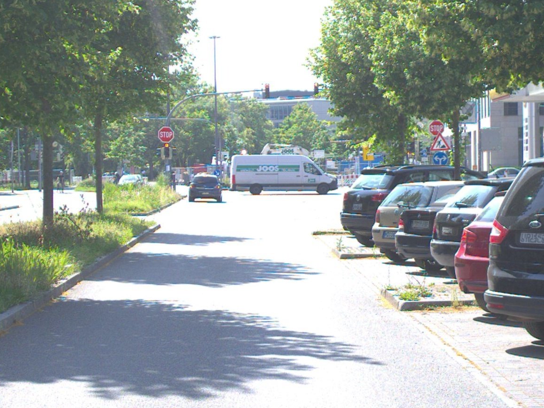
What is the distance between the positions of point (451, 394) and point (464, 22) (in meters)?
9.89

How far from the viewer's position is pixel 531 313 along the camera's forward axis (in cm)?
1405

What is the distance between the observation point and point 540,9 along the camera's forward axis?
18781 millimetres

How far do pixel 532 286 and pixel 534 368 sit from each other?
158cm

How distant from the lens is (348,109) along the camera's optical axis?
42.8 metres

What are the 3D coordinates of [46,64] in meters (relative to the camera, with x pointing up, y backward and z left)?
(1.60, -18.64, 2.61)

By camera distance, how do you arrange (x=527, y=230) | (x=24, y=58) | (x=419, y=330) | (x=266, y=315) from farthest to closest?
(x=24, y=58), (x=266, y=315), (x=419, y=330), (x=527, y=230)

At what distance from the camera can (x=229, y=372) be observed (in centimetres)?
1190

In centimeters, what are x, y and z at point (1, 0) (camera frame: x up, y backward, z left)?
(230, -1834, 308)

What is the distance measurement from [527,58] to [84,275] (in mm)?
6467

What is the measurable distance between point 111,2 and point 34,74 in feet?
5.70

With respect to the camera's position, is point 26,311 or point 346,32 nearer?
point 26,311

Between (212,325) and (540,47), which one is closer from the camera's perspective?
(212,325)

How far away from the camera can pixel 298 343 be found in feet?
45.9

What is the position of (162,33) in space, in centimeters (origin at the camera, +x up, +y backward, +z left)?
(318, -3029, 206)

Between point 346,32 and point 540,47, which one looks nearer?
point 540,47

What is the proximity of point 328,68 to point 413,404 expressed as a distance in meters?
32.7

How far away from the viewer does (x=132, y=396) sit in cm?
1073

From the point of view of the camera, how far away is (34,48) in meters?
18.7

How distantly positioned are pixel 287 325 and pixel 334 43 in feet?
88.9

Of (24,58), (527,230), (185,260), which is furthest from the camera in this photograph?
(185,260)

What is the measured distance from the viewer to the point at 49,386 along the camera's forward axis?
36.1 ft

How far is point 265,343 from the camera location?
14.1 metres
